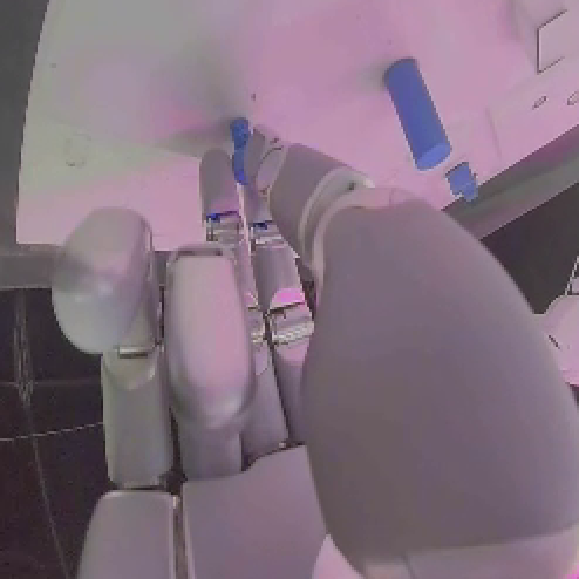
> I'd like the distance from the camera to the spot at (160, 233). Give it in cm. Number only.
21.5
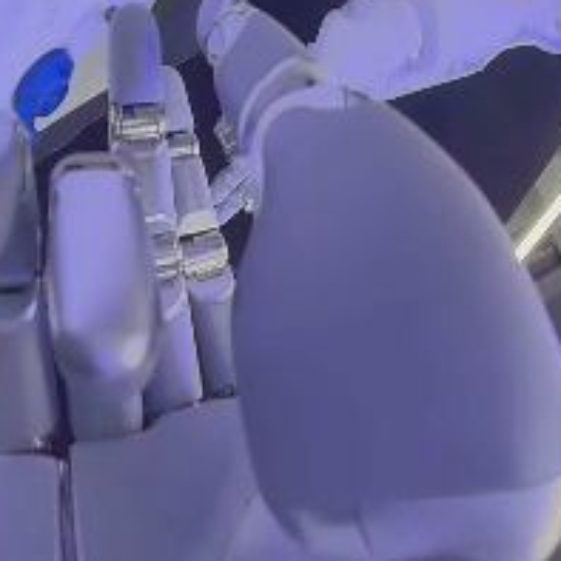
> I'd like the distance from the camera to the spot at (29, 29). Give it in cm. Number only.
20.1
